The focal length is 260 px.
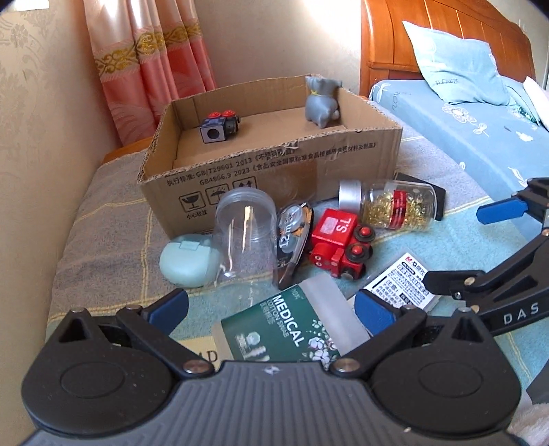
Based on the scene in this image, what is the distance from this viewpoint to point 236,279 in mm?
213

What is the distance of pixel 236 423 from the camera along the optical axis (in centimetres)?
4.1

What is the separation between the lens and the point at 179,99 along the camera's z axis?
35.3 cm

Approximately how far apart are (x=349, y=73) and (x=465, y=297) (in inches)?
49.48

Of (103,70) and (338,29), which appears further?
(338,29)

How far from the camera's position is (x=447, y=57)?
717 millimetres

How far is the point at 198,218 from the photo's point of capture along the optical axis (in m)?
0.229

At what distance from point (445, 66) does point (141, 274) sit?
48.81 inches

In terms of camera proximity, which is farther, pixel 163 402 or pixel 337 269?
pixel 337 269

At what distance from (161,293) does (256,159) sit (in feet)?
0.467

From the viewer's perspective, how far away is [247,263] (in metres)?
0.222

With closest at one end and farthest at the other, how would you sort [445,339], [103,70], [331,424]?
[331,424], [445,339], [103,70]

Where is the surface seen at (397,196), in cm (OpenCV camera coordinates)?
(10.9, -3.0, 20.2)

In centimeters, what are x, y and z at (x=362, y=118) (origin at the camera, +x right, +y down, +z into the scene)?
(11.1, -13.8, 28.0)

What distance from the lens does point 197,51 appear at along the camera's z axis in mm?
601

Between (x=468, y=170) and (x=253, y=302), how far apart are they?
71.2 centimetres

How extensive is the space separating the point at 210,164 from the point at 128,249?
5.41 inches

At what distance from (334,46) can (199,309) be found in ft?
3.987

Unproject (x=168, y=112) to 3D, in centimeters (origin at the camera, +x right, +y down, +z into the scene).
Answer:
(-15.3, -17.4, 32.7)

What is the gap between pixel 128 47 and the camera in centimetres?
34.5

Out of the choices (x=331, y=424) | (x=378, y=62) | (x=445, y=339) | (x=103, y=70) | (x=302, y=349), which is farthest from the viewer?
(x=378, y=62)

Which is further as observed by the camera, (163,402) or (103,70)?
(103,70)

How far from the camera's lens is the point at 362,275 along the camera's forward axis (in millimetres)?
200
